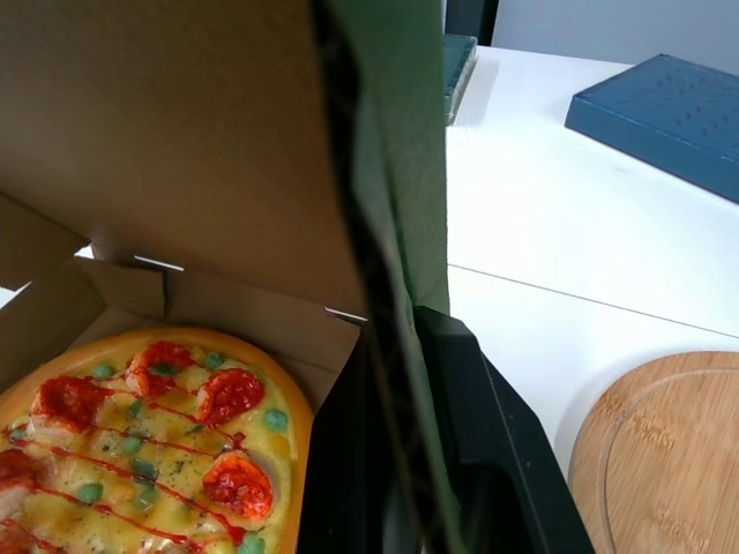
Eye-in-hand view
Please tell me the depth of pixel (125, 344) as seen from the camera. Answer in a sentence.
Pixel (125, 344) lies at roughly 23.7 centimeters from the camera.
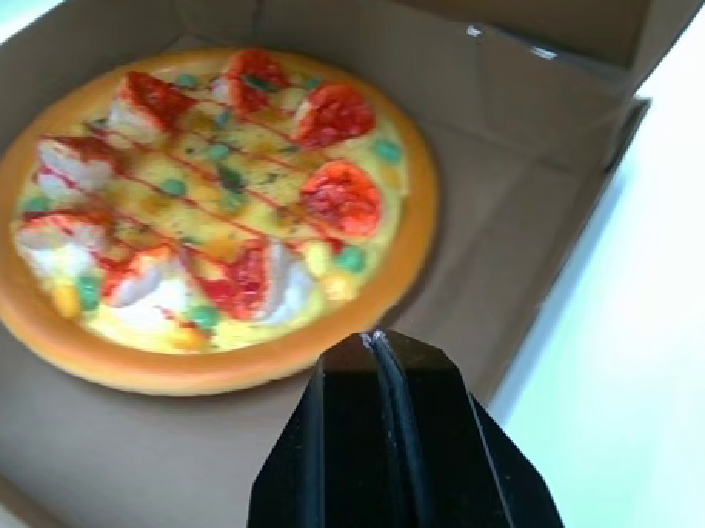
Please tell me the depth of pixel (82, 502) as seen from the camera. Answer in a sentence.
Pixel (82, 502) lies at roughly 17.5 centimeters from the camera.
